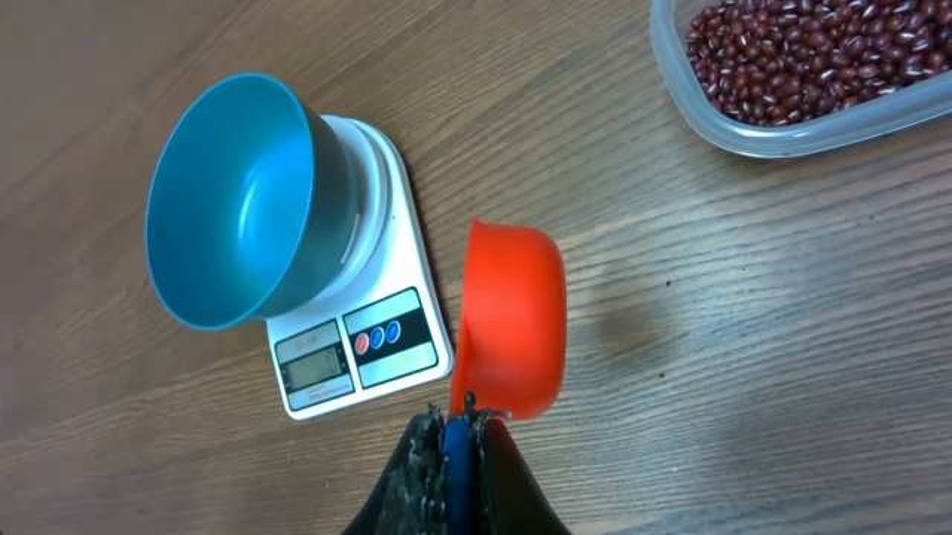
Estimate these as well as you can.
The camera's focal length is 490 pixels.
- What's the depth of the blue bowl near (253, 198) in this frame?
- 38.1 centimeters
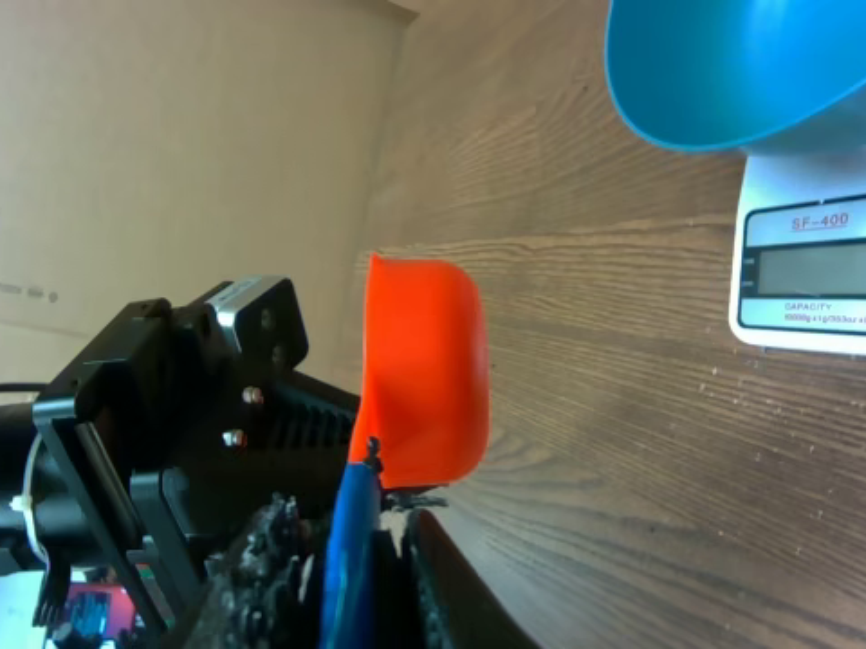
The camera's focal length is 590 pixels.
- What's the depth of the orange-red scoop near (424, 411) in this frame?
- 14.5 centimeters
